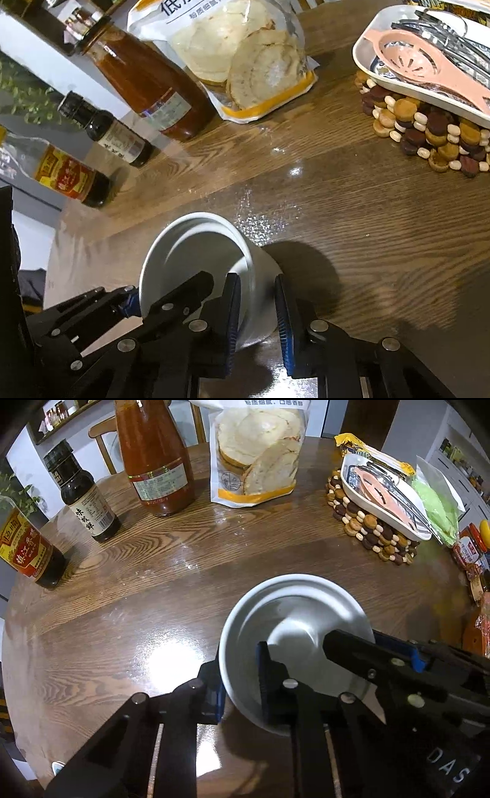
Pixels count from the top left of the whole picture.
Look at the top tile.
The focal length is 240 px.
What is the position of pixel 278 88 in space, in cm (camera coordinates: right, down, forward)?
(3.1, -10.4, 20.5)

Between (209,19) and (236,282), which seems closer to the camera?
(236,282)

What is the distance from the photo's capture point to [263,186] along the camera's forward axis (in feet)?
0.661

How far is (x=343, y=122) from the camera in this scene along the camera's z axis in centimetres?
18.8

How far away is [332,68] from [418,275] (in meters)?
0.224

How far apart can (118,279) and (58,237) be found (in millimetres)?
404

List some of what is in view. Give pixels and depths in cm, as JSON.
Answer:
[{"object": "white oblong dish", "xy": [408, 88], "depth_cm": 11.5}]

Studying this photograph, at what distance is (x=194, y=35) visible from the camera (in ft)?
0.527

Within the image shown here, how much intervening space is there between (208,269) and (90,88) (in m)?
1.387

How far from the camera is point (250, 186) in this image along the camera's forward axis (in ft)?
0.685

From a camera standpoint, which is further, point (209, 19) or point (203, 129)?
point (203, 129)

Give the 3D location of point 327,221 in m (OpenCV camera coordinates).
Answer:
(0.058, 0.016, 0.160)

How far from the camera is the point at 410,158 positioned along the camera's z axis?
145 mm

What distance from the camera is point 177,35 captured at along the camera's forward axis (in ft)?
0.523

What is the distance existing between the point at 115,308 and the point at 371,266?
17.0 centimetres

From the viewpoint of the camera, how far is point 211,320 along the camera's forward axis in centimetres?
8.1

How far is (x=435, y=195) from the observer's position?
0.409 ft

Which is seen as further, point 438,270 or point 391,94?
point 391,94
